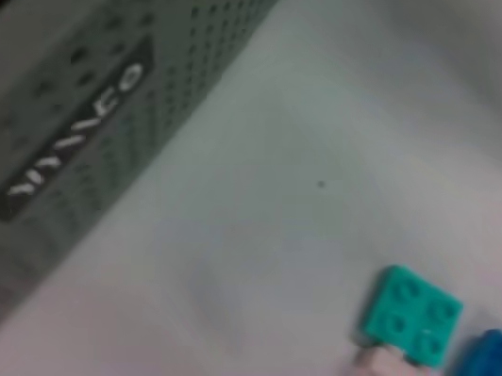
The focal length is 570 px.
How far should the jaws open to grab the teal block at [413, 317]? 31 millimetres.
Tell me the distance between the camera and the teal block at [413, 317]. 229 millimetres.
